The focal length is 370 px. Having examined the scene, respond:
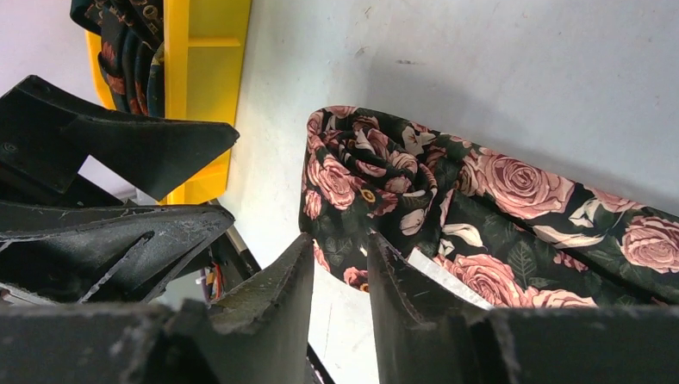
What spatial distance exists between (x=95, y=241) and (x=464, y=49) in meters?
0.18

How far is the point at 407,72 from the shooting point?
0.590 ft

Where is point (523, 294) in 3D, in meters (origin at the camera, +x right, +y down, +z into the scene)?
(0.075, 0.042, 0.150)

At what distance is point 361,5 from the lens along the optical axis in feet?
0.62

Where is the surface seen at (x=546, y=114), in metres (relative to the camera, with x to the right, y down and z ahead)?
(0.077, -0.029, 0.137)

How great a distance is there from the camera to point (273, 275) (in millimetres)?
97

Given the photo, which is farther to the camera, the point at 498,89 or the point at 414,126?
the point at 414,126

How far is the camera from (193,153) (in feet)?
0.78

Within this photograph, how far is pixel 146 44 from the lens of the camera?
256 mm

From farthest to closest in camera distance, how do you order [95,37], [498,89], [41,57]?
[41,57] > [95,37] > [498,89]

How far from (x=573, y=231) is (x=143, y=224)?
17.8 cm

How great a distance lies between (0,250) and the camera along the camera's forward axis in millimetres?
152

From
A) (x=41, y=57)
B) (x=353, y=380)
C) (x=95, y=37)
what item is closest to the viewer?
(x=353, y=380)

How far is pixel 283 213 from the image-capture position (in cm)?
31.0

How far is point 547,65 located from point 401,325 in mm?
118

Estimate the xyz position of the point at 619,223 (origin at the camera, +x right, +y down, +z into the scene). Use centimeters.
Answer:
(9.6, 1.1, 12.5)

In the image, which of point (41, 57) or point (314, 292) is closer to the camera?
point (314, 292)

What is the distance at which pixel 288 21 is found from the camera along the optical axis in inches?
9.34

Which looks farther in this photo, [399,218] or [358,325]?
[358,325]

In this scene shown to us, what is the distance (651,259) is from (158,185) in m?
0.26

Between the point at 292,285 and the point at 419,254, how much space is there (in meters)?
0.13

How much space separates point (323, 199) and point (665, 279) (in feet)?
0.42

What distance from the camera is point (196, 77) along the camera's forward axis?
0.866ft
